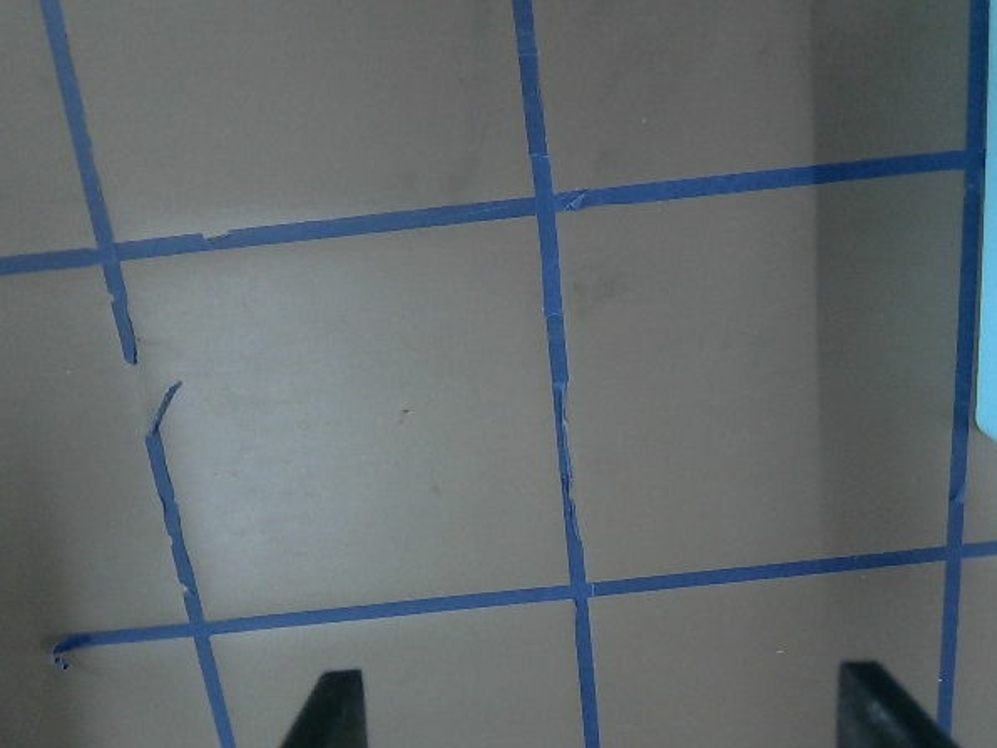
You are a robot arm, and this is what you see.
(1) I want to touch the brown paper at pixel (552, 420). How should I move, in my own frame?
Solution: To get to the brown paper at pixel (552, 420): 0.4 centimetres to the left, 1.2 centimetres up and 31.1 centimetres forward.
